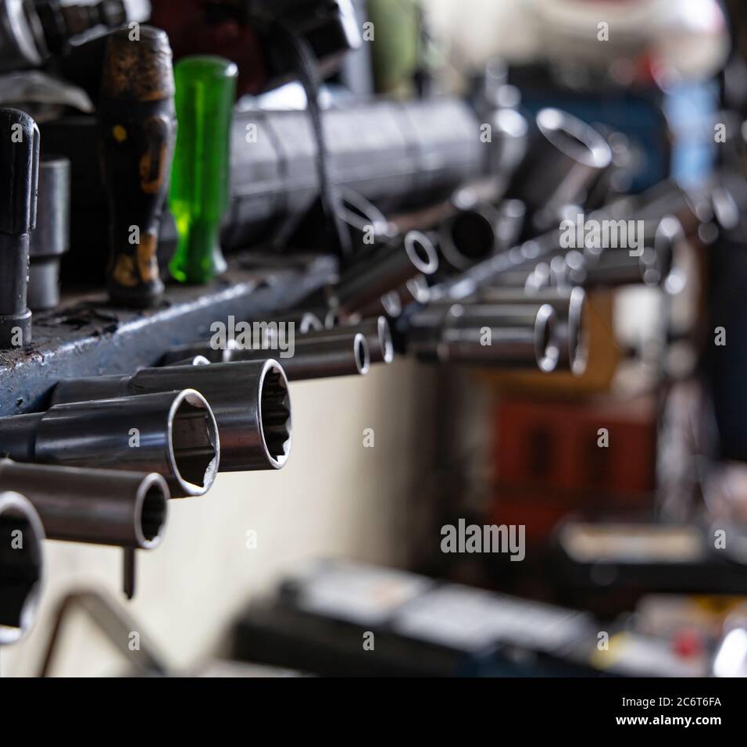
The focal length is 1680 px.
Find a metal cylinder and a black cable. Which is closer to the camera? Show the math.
Metal cylinder: pixel (55, 494), depth ~ 54.1 cm
Black cable: pixel (317, 134), depth ~ 81.0 cm
Comparison: 54.1 < 81.0
Closer to the camera: metal cylinder
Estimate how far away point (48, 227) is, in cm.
67.9
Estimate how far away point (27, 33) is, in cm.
72.9
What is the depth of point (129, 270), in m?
0.698
